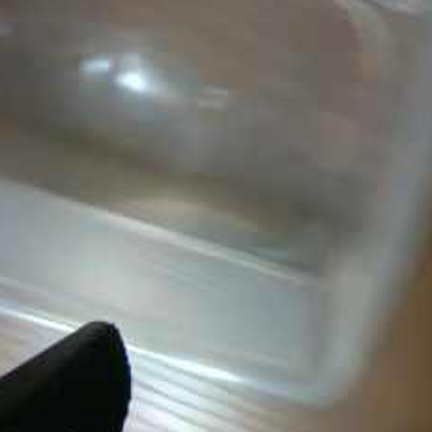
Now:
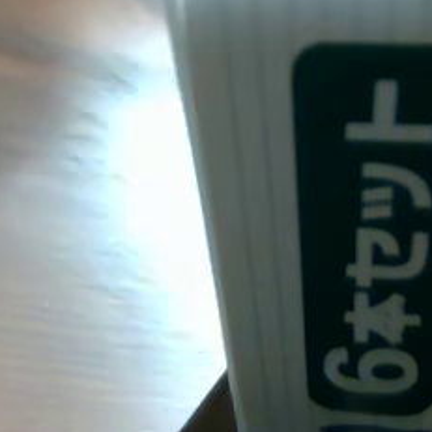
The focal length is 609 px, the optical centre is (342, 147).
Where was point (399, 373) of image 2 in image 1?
moved
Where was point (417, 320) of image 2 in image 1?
moved
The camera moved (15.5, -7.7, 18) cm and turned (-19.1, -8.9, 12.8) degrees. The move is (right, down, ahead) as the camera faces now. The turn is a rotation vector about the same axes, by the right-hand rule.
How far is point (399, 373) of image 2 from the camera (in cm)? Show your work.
In image 1: it moved, so can't triangulate
Depth by eye ≈ 5.5 cm
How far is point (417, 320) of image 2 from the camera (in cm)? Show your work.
In image 1: it moved, so can't triangulate
Depth by eye ≈ 5.2 cm
